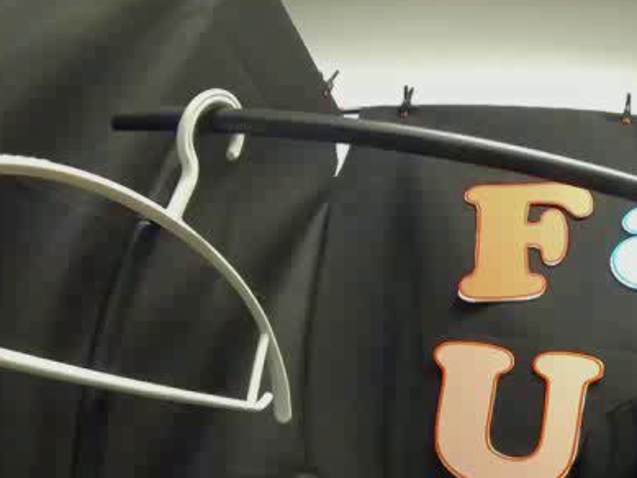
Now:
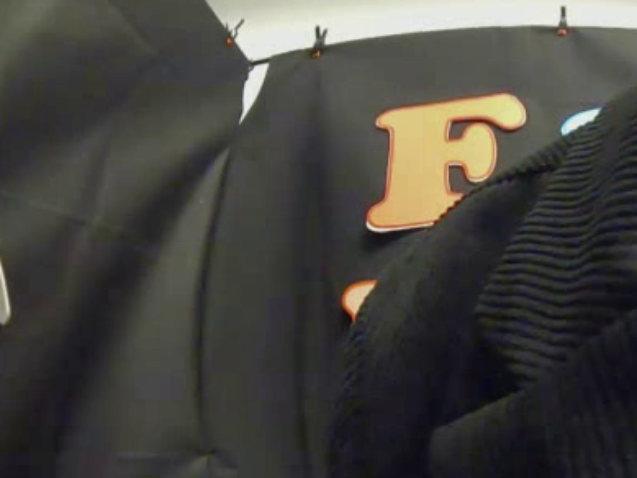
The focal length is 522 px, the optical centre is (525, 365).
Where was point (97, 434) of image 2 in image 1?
[220, 453]
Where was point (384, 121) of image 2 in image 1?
[471, 197]
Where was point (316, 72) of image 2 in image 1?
[405, 134]
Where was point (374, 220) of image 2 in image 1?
[464, 289]
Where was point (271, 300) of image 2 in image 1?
[368, 345]
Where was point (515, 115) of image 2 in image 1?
[584, 204]
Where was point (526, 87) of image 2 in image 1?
[595, 176]
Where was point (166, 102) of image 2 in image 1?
[277, 157]
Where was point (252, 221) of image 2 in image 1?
[352, 274]
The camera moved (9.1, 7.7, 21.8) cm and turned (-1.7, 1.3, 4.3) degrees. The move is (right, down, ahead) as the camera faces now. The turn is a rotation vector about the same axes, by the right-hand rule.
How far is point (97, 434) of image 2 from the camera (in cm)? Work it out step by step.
In image 1: (220, 453)
Lens distortion: too large to triangulate
Estimated depth ≈ 57.9 cm
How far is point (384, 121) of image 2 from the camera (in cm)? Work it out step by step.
In image 1: (471, 197)
Lens distortion: too large to triangulate
Estimated depth ≈ 87.2 cm
